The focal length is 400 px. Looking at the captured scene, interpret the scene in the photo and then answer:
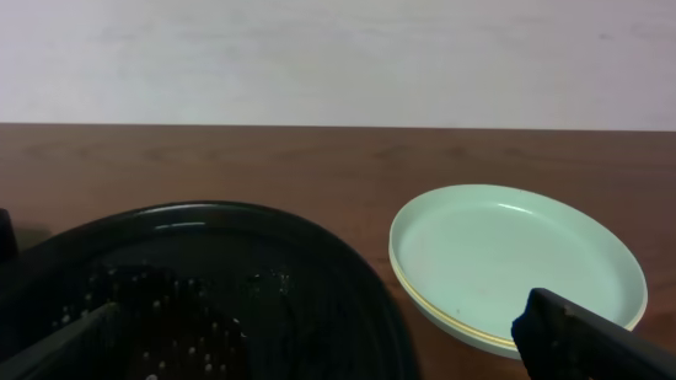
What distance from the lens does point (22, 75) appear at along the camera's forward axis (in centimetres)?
61.7

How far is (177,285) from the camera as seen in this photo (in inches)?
12.88

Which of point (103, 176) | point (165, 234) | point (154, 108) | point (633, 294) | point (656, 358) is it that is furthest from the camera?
point (154, 108)

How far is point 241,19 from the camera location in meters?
0.549

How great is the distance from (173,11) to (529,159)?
20.63 inches

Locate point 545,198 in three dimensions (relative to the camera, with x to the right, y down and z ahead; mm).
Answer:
(196, 8, 390)

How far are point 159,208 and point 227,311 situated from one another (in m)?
0.151

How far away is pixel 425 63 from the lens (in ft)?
1.870

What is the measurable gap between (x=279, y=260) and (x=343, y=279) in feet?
0.205

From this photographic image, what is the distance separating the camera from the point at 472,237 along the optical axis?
372 mm

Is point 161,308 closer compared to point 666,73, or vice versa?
point 161,308

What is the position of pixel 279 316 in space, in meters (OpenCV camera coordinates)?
(-0.045, 0.096, 0.303)

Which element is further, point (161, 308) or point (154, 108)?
point (154, 108)

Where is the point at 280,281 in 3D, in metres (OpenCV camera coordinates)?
(-0.048, 0.076, 0.332)

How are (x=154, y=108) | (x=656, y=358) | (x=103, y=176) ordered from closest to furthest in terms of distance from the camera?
(x=656, y=358)
(x=103, y=176)
(x=154, y=108)

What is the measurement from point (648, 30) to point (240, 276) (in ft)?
1.942

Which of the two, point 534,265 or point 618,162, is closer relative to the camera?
point 534,265

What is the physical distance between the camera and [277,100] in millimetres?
611

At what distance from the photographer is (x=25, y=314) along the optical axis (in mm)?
302

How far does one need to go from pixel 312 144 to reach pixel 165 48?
0.267m

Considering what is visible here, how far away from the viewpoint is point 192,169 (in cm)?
51.0

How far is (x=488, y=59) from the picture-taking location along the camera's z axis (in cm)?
56.3

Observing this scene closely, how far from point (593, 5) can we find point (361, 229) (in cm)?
42.5
